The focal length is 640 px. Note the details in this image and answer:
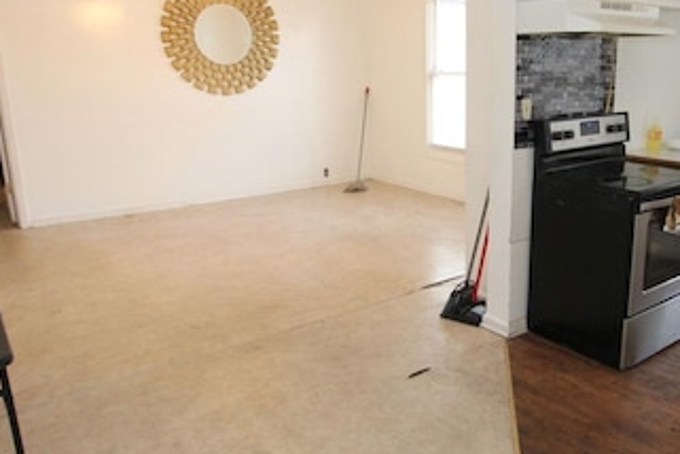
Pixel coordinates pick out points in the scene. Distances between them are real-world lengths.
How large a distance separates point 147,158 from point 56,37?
126 centimetres

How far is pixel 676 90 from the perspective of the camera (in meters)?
3.92

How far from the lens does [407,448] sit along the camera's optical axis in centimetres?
250

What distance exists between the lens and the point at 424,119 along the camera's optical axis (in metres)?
6.69

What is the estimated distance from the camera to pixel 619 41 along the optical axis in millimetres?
3546

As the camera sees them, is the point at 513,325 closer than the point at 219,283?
Yes

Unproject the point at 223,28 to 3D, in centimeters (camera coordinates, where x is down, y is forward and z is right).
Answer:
(-197, 658, -112)

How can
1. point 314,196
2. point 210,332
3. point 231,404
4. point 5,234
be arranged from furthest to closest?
point 314,196
point 5,234
point 210,332
point 231,404

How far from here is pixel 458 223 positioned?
5617 millimetres

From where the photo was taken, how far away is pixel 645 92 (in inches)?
148

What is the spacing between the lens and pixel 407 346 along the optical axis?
3.35 metres

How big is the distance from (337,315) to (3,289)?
89.9 inches

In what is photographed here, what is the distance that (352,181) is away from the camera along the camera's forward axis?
7.62 metres

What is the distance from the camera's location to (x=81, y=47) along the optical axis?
19.5 feet

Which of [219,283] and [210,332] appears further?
[219,283]

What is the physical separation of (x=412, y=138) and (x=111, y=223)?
3085mm

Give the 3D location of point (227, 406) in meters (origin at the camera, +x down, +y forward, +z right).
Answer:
(0.79, 2.92, -0.48)

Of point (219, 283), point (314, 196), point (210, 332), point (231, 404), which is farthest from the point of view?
point (314, 196)

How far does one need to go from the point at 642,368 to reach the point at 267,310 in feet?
7.00

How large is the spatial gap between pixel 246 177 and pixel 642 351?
4.89 m

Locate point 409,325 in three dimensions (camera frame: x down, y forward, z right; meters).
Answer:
(0.56, 3.61, 0.41)

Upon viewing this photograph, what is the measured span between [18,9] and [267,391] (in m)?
4.30

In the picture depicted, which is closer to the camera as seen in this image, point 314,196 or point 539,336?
point 539,336
